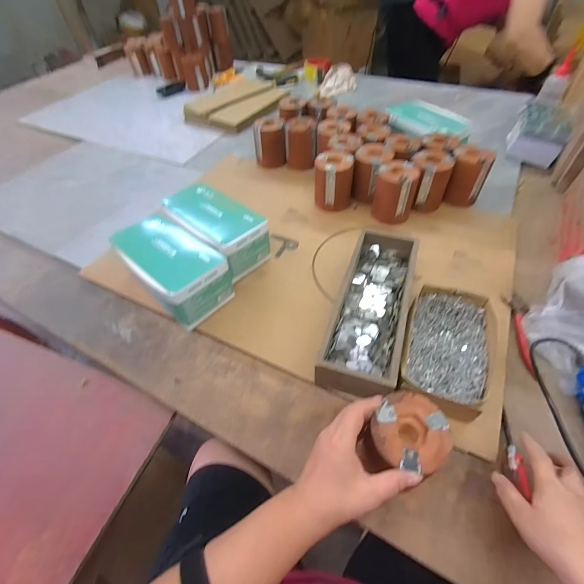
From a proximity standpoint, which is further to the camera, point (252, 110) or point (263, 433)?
point (252, 110)

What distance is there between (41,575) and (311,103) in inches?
43.55

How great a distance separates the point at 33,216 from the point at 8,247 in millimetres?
107

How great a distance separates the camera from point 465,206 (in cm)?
68.7

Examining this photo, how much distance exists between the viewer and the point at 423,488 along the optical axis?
0.37 m

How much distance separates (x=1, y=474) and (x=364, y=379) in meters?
0.72

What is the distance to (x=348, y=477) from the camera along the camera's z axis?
0.29 m

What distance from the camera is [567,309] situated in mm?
458

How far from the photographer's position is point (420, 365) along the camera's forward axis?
16.67 inches

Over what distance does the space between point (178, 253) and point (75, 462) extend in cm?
46.0

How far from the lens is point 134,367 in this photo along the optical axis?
488mm

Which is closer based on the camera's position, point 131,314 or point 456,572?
point 456,572

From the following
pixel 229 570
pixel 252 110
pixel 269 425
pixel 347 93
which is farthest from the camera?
pixel 347 93

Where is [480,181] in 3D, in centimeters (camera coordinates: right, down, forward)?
(38.4, -22.7, 64.6)

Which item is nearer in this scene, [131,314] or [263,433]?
[263,433]

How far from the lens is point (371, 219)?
26.52 inches

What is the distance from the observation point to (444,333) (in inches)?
18.69

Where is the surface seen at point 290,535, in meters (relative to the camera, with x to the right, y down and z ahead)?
(-0.001, 0.207, 0.269)

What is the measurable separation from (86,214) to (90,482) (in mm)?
592

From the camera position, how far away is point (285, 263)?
602 millimetres

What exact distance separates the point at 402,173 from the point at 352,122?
9.73 inches

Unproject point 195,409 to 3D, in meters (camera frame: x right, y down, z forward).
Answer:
(-0.135, 0.165, 0.444)

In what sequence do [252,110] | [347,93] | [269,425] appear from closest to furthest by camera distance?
[269,425] → [252,110] → [347,93]
